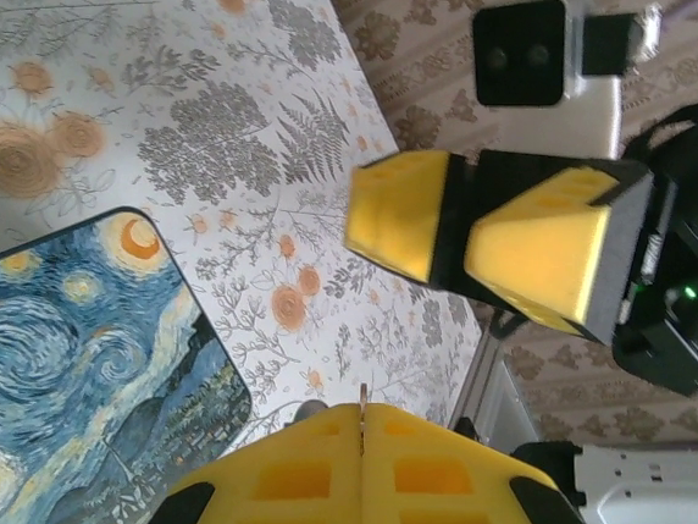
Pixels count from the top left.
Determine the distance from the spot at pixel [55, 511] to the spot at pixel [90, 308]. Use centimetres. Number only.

7.6

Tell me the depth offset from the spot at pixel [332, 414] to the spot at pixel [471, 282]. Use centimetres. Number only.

13.4

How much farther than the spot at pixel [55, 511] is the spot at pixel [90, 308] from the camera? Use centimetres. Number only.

2.8

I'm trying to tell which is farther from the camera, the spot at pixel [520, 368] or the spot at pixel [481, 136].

spot at pixel [520, 368]

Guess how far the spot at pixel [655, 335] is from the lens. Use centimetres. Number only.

25.2

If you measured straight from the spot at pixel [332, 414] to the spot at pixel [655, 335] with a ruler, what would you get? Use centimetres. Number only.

23.6

